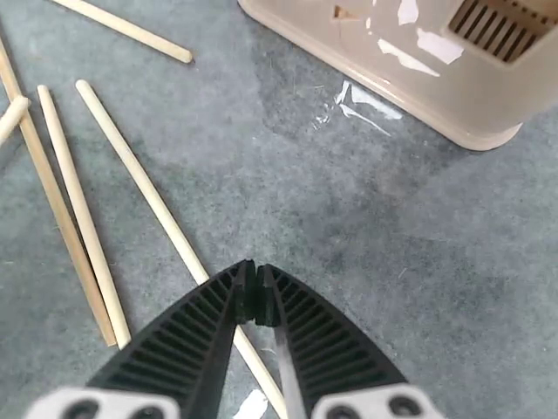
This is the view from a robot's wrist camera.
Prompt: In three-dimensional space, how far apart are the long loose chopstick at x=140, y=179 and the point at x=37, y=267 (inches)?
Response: 2.4

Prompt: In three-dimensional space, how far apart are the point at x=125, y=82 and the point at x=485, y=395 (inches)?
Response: 8.4

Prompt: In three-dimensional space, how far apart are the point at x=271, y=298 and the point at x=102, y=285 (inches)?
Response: 3.8

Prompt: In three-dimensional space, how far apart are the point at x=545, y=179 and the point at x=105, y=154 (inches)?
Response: 7.9

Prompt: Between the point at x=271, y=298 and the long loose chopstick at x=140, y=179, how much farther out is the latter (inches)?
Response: 2.5

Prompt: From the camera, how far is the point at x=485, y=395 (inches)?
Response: 6.5

